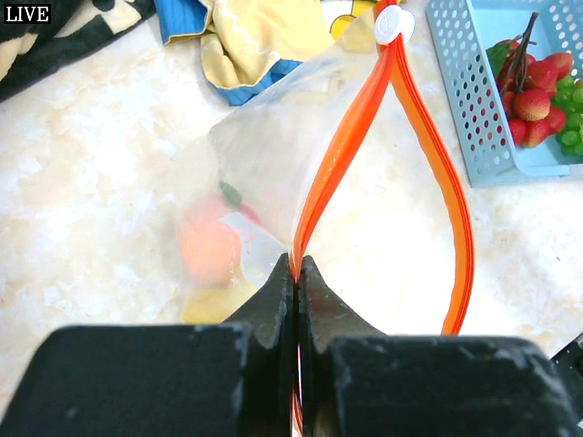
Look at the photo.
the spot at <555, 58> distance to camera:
0.449 meters
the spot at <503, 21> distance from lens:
0.513 meters
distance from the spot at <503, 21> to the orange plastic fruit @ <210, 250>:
0.526 meters
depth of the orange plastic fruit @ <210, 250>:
0.361 meters
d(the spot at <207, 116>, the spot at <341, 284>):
0.236 meters
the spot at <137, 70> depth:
0.392 meters
